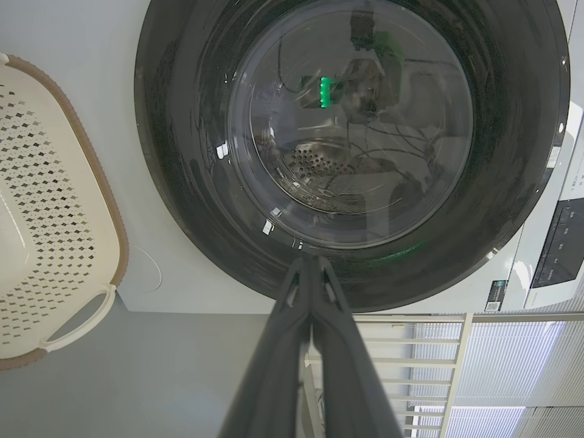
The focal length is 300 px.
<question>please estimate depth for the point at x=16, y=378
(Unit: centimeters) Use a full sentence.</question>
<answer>In camera coordinates, the point at x=16, y=378 has a depth of 40.0 cm.</answer>
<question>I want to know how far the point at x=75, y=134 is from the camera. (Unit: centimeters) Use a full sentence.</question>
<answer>Seen from the camera, the point at x=75, y=134 lies at a depth of 36.3 cm.</answer>
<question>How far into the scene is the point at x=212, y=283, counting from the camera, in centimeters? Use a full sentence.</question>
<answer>The range from the camera to the point at x=212, y=283 is 48.9 cm.</answer>
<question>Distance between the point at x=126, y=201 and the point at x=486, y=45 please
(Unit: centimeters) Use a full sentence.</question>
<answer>The actual distance between the point at x=126, y=201 and the point at x=486, y=45 is close to 47.6 cm.</answer>
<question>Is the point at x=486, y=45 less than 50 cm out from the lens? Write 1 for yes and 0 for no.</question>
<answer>1</answer>
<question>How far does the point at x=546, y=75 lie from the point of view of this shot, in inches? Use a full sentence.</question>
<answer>Looking through the camera, the point at x=546, y=75 is about 9.2 in away.</answer>
